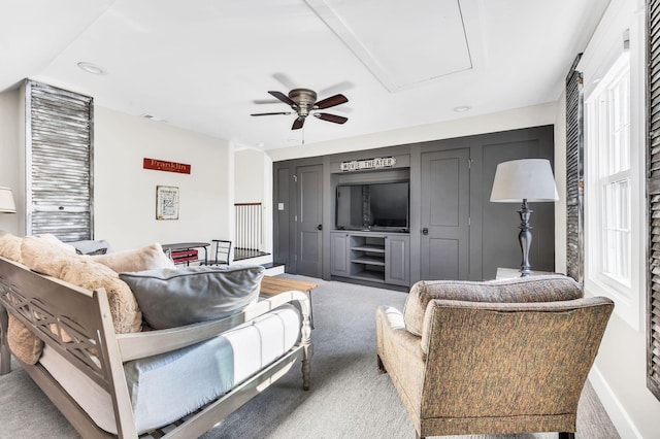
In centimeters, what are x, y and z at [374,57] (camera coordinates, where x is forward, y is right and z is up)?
(251, 39, 140)

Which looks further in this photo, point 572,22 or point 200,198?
point 200,198

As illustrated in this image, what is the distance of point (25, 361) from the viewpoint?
1594 millimetres

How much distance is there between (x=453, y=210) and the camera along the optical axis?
13.6 ft

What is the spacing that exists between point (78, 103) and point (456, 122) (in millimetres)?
4738

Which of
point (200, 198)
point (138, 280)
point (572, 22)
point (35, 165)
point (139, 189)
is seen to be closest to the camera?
point (138, 280)

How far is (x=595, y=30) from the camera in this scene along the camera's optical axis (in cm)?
201

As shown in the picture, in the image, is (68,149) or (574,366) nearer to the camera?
(574,366)

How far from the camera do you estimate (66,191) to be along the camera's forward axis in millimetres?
3299

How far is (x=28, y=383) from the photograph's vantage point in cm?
193

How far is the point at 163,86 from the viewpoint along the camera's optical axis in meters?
3.07

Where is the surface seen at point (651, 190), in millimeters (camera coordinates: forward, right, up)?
(1242, 1369, 125)

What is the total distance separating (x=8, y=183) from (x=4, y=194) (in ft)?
2.07

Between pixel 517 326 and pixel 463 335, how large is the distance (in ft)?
0.65

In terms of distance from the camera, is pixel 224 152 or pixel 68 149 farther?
pixel 224 152

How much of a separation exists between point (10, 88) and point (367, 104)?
3.84m

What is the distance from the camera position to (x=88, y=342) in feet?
3.30

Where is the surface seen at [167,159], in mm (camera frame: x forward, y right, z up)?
(4414, -2459, 913)

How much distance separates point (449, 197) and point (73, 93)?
4.83 metres

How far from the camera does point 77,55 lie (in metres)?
2.49

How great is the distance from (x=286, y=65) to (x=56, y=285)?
7.70ft

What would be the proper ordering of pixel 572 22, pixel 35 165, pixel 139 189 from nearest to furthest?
pixel 572 22, pixel 35 165, pixel 139 189

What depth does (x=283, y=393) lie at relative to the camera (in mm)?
1842
